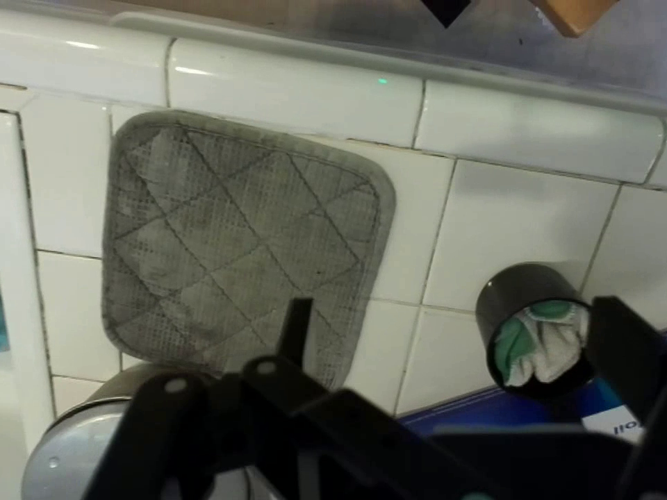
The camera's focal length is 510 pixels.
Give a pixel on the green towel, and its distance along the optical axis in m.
<546, 351>, 0.35 m

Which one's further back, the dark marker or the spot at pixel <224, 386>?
can't see any dark marker

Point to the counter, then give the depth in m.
<514, 208>, 0.35 m

